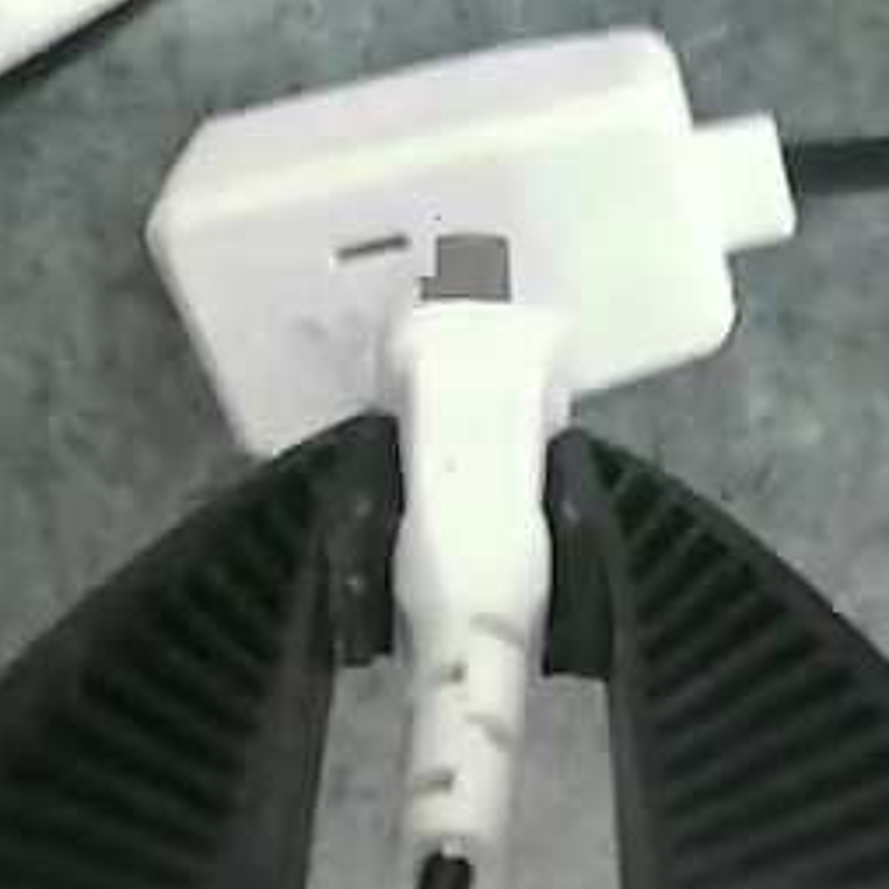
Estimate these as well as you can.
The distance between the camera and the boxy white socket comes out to 14 cm.
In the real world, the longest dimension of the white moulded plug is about 4 cm.
